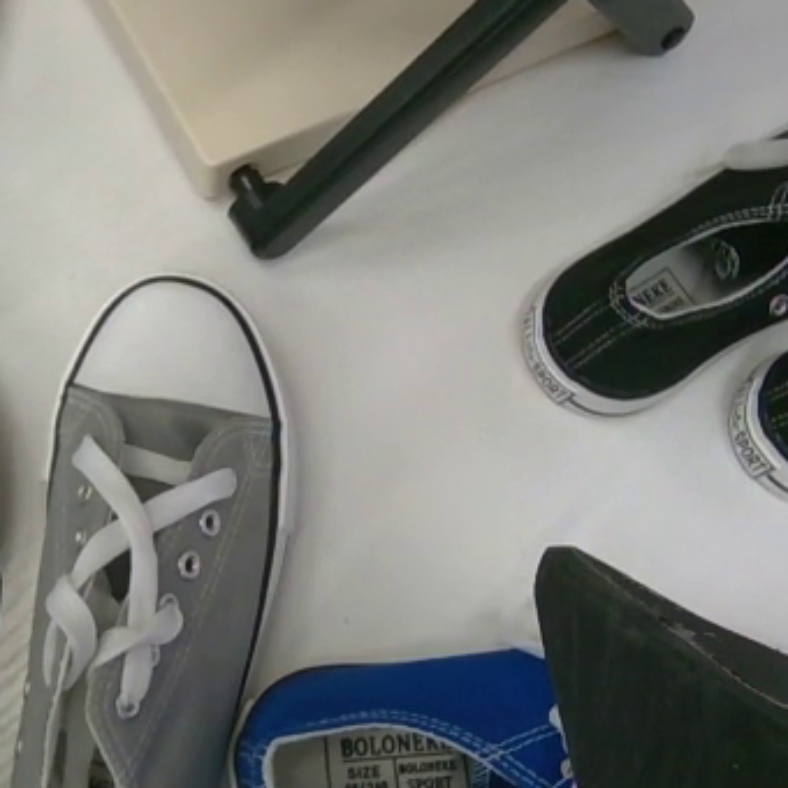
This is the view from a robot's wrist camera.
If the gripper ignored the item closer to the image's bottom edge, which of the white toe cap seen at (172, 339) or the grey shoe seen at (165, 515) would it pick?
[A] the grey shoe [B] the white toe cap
B
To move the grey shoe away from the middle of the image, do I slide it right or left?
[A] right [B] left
B
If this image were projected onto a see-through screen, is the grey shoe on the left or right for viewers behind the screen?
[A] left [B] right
B
